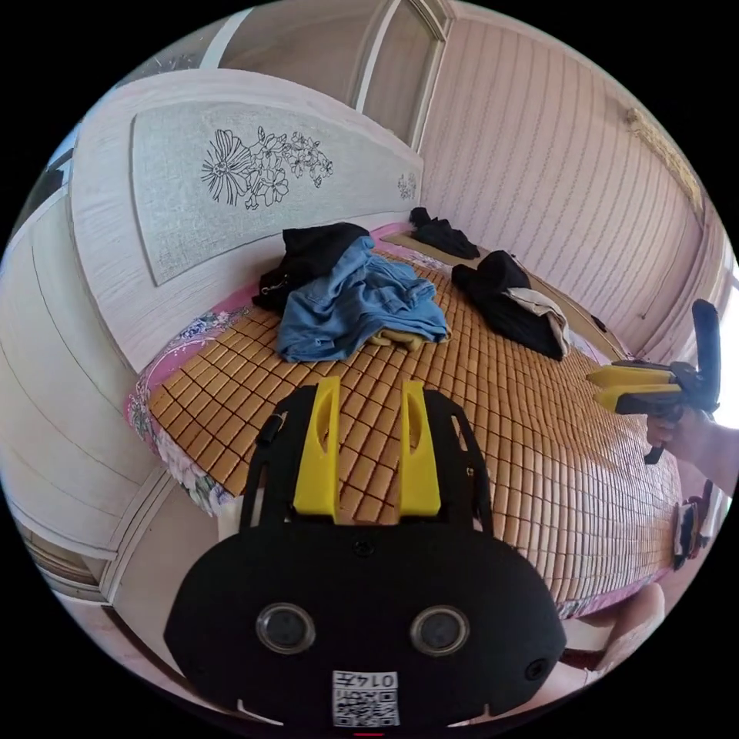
Estimate the distance between the camera and the light blue jeans near (359, 304). Give it in centimeters. Leave out the unit. 32.7
Straight-line distance, the light blue jeans near (359, 304) to the bamboo mat near (493, 399)? Give it in centimeters. Leave out the unit. 29.5
Between the bamboo mat near (493, 399) and the spot at (505, 323), which is further from where the shot was taken? spot at (505, 323)
From the camera, how far is the spot at (488, 412)? Give it in centimeters. Leave out the unit. 34.7
Let me know the depth of the spot at (473, 259). Give it in centimeters. Leave out the unit. 107.6
Of the two, the spot at (262, 193) and the spot at (492, 333), which one is farther back? spot at (492, 333)
